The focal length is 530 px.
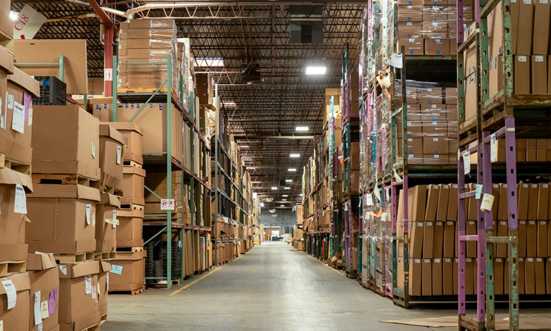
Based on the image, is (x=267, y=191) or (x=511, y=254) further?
(x=267, y=191)

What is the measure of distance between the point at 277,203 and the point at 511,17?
72.2 metres

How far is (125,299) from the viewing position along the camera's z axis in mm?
8273

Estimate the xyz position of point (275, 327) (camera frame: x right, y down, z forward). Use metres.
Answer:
(0.00, 1.75, 5.76)

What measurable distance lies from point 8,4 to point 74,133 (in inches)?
62.2

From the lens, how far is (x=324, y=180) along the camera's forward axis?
1883cm

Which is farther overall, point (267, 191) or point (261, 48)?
point (267, 191)

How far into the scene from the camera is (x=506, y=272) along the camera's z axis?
6652mm

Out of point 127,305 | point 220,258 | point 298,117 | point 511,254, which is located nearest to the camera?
point 511,254

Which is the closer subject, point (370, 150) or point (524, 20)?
point (524, 20)

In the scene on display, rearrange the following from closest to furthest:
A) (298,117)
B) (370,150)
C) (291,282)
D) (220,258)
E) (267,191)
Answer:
(370,150) < (291,282) < (220,258) < (298,117) < (267,191)

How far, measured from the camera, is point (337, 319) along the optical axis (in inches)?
247

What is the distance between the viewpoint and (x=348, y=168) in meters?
12.1

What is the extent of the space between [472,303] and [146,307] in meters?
4.42

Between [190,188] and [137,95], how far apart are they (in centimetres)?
294

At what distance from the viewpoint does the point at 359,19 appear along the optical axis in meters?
20.1

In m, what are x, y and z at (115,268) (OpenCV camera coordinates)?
(-2.09, 1.36, 6.98)

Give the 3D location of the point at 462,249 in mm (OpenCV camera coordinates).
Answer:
(1742, 782, 4953)

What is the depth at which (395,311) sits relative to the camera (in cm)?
675

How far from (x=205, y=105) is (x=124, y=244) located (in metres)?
7.67

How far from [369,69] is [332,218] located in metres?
7.07

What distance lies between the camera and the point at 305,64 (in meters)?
23.8

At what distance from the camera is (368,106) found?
9383 mm
